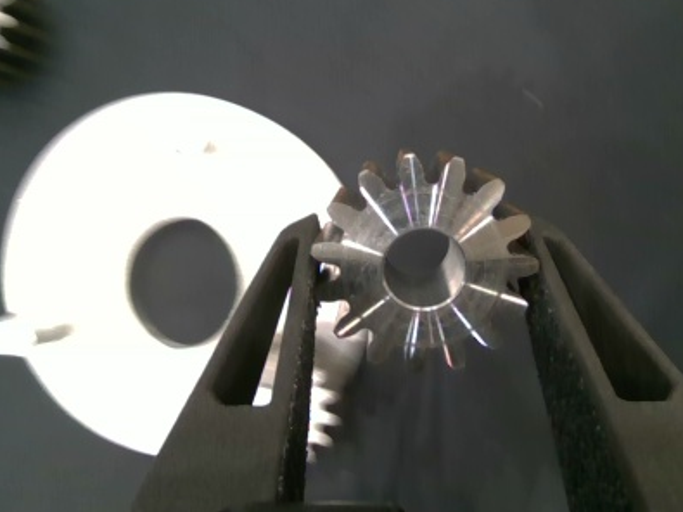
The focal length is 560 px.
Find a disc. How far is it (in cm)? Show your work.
Position in the image: (87, 320)
Edges: (41, 382), (241, 106)
Size in the image = √((241 - 41)² + (382 - 106)²) = 341 px
Physical size ≈ 13.2 cm
Depth = focal length · physical size / size in the image = 560 · 13.2 / 341 = 21.7 cm
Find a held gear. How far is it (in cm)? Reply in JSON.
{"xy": [427, 275], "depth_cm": 11.2}
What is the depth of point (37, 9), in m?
0.21
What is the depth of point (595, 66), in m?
0.20
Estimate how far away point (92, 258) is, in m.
0.21
